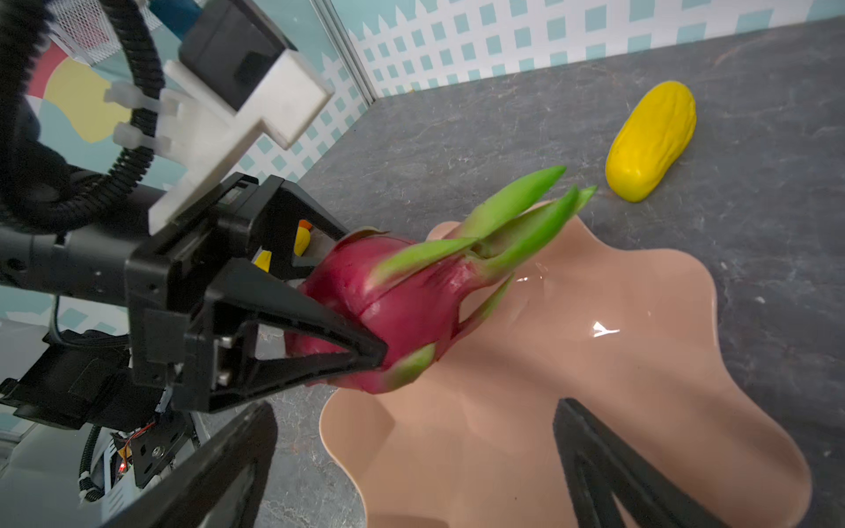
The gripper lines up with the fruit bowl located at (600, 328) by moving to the right.
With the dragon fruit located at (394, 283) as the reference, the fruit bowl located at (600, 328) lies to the right in the picture.
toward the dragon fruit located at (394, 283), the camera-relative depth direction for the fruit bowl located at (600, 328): closer
